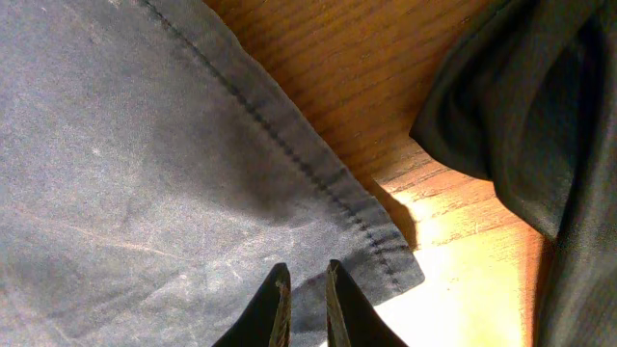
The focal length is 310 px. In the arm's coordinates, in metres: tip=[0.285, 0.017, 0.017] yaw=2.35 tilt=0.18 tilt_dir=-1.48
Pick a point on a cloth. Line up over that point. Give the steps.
Cloth: pixel (176, 184)
Going straight down, the gripper lands at: (316, 238)
Error right in the image ≈ -0.055 m
Error up in the image ≈ 0.019 m
Image right, in the arm's axes = (cos(yaw), sin(yaw)) = (cos(2.35), sin(2.35)) = (-0.703, 0.711)
Image up, in the arm's axes = (-sin(yaw), cos(yaw)) = (-0.711, -0.703)
Move = error right × image right + error up × image up = -0.055 × (-0.703, 0.711) + 0.019 × (-0.711, -0.703) = (0.025, -0.052) m
New position = tip + move = (0.285, 0.017) + (0.025, -0.052) = (0.310, -0.035) m
Length of the move = √(0.025² + (-0.052)²) = 0.058 m
Already lined up (within 0.02 m)? 0.058 ≥ 0.02, so no
